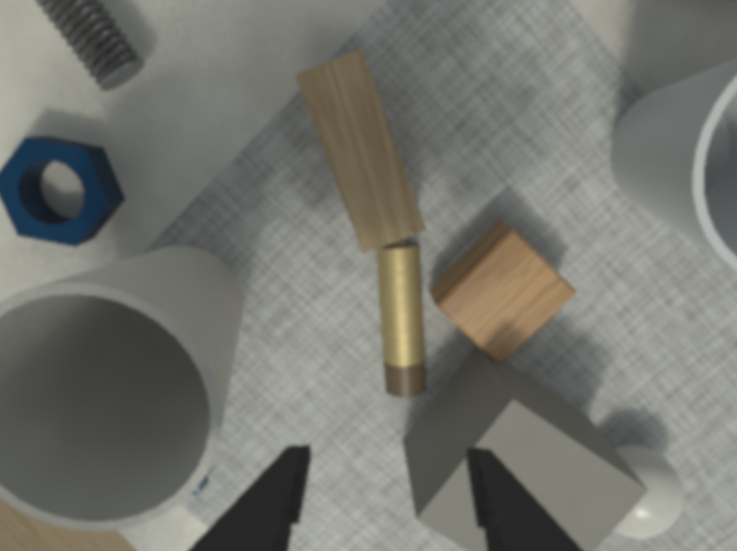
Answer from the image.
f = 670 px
Query: how far the block at (501, 292) from the ball at (659, 497)
Result: Roughly 11.1 centimeters.
Query: how far between the cup at (100, 389) and the point at (350, 145)
Result: approx 12.7 centimeters
Query: What distance is the cup at (100, 389) from the camera at?
Result: Somewhere near 24.3 centimeters.
Query: Please tell me the depth of the nut at (30, 194) as seen from the camera.
Result: Estimated at 26.8 centimeters.
Query: Estimate the distance from the camera to the point at (280, 61).
Result: Close to 27.0 centimeters.
Query: i need the depth for the ball at (659, 497)
Result: Approximately 27.5 centimeters.
Query: How far is the block at (501, 292) from where the picture was taken?
Result: Approximately 26.4 centimeters.
